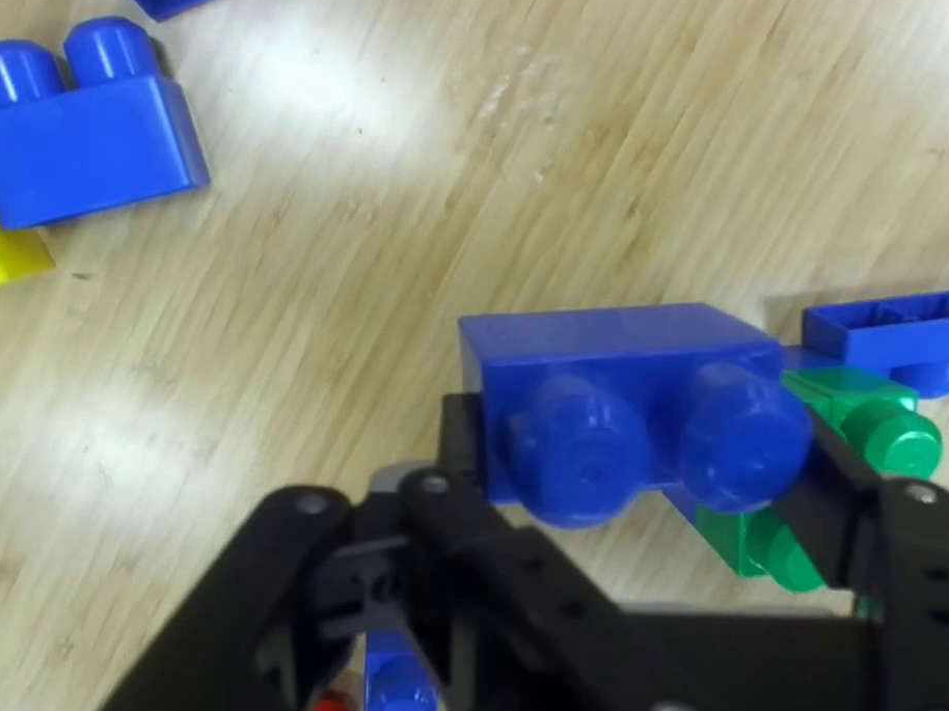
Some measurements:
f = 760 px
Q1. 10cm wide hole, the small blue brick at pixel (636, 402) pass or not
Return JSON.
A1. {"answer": true}

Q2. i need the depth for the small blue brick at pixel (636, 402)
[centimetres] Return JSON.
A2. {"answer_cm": 14.9}

